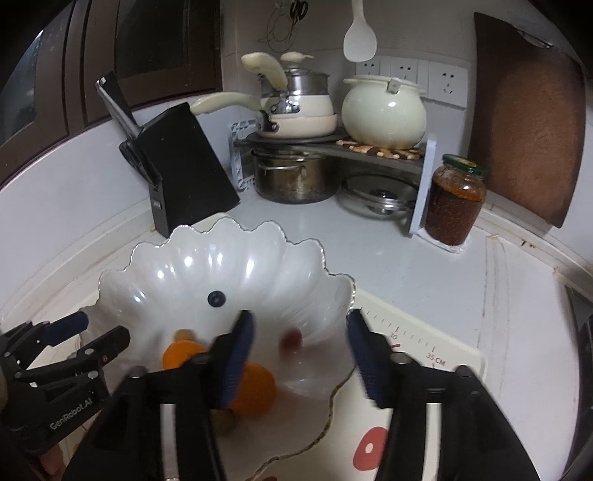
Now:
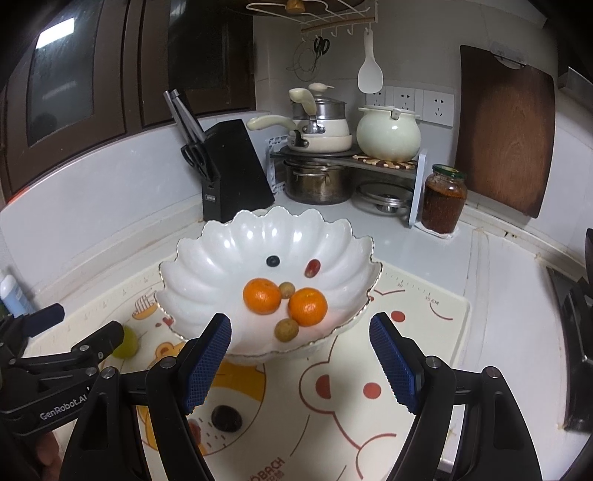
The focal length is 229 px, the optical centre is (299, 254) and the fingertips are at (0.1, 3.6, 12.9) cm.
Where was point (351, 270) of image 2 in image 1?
[321, 325]
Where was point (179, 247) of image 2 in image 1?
[100, 283]
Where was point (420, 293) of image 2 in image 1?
[422, 349]
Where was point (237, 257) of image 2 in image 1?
[174, 292]
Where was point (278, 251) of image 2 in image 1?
[225, 283]
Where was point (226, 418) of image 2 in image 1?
out of view
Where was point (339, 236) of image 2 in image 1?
[306, 267]
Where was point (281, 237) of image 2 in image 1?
[230, 264]
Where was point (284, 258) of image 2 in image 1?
[233, 294]
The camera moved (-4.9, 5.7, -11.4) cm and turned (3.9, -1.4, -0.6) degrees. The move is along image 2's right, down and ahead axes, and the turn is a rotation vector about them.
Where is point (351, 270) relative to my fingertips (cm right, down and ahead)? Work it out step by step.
Same point in image 1: (321, 325)
Lens distortion: small
With the camera's turn undone = (321, 325) rotated by (-3.9, 1.4, 0.6) degrees = (326, 343)
Shift in y = 343 - 270 = 73 px
Pixels from centre = 343 - 254 = 89 px
Depth = (focal length * move down - pixels from centre * move ahead) / shift = (229 * 5.7 - 89 * (-11.4)) / 73 = (1305.3 - (-1014.6)) / 73 = 2319.9 / 73 = 31.8 cm
Right of the camera = (x - centre x) * depth / focal length = (351 - 299) * 31.8 / 229 = 7.2 cm
Down from the camera = (y - centre y) * depth / focal length = (270 - 254) * 31.8 / 229 = 2.2 cm
Offset = (right, down, depth) - fingertips = (7.2, 2.2, 31.8) - (0.1, 3.6, 12.9) = (7.1, -1.4, 18.9) cm
Would closing now pinch that exact spot? no
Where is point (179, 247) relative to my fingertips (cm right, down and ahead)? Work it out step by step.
Same point in image 1: (100, 283)
Lens distortion: too large to triangulate
Depth ~ 31.0 cm
Right of the camera ~ -18.1 cm
Down from the camera ~ -1.1 cm
Offset = (right, down, depth) - fingertips = (-18.1, -1.1, 31.0) - (0.1, 3.6, 12.9) = (-18.2, -4.7, 18.1) cm
Would closing now pinch that exact spot? no
